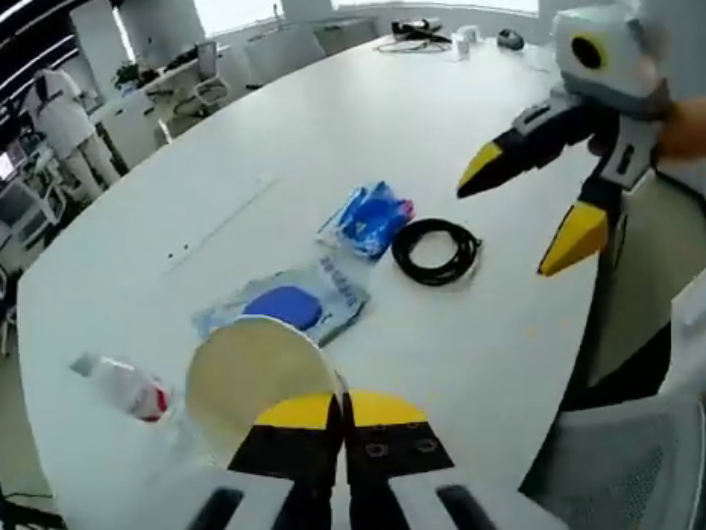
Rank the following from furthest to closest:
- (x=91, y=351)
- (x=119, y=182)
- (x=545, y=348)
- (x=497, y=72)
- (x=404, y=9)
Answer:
(x=404, y=9)
(x=497, y=72)
(x=119, y=182)
(x=91, y=351)
(x=545, y=348)

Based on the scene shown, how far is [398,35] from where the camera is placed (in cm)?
138.5

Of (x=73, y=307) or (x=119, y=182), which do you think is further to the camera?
(x=119, y=182)

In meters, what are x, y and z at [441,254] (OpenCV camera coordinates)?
(0.118, -0.014, 0.420)

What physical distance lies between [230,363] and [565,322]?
0.366m

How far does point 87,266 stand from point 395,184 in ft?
2.286

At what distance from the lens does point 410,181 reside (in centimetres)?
53.4

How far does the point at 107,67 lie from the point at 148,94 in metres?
2.477

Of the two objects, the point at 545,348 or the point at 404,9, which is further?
the point at 404,9

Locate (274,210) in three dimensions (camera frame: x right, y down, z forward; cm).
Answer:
(-13.7, -9.5, 54.0)

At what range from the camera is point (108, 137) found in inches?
85.44

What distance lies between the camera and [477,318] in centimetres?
35.0

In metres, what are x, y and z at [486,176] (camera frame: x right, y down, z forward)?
(0.097, -0.062, 0.211)

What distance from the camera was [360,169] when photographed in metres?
0.581

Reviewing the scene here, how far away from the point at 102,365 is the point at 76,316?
0.413 m

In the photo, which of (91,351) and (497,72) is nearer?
(91,351)

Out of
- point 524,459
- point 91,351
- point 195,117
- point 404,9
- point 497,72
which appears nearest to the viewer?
point 524,459

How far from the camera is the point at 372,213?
472 millimetres

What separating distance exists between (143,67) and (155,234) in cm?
337.9

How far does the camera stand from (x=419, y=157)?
58.1 centimetres

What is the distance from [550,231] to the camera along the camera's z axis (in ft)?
1.350

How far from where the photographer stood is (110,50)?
125.48 inches

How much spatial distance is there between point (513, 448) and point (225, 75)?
150.67 inches
